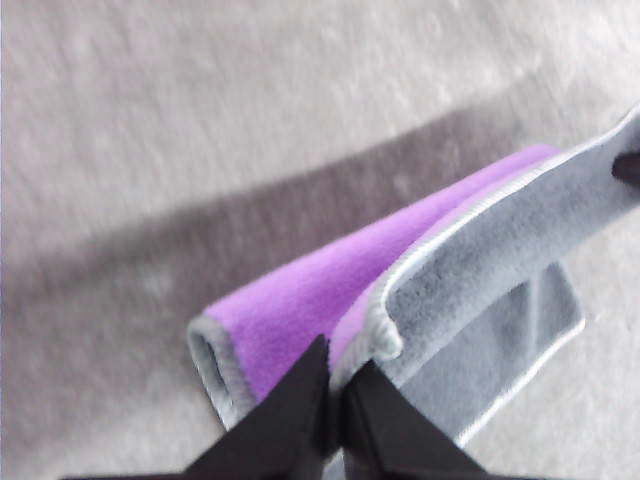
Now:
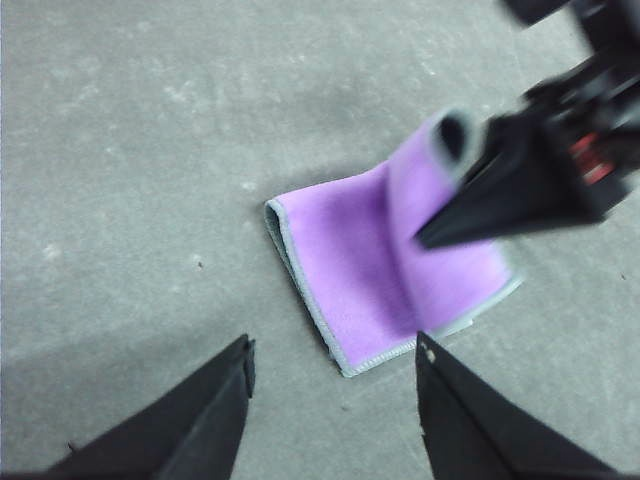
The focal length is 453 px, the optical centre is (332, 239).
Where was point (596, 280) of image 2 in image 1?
[609, 341]
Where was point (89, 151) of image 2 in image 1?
out of view
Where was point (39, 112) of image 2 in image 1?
out of view
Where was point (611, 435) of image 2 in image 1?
out of view
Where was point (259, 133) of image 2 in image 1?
[174, 149]
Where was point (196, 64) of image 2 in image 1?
out of view
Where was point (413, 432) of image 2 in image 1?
out of view
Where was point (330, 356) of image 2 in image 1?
out of view
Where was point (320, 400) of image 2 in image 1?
out of view
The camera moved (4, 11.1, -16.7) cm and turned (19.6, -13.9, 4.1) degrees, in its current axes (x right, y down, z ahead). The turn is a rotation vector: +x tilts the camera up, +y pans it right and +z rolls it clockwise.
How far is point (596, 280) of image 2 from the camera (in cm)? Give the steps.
In image 1: (609, 341)
Lens distortion: small
Corrected for the turn = (609, 341) rotated by (-19.6, 13.9, -4.1) degrees = (879, 541)
Parallax in x = 879 - 596 = 283 px
Pixels from centre = 879 - 332 = 547 px
Depth = (focal length · move right - pixels from centre · move ahead) / parallax = (453 · 4 - 547 · (-16.7)) / 283 = (1812 - (-9134.9)) / 283 = 10946.9 / 283 = 38.7 cm
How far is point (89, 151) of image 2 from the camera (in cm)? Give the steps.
In image 1: out of view, so can't triangulate
Depth by eye ≈ 29.6 cm
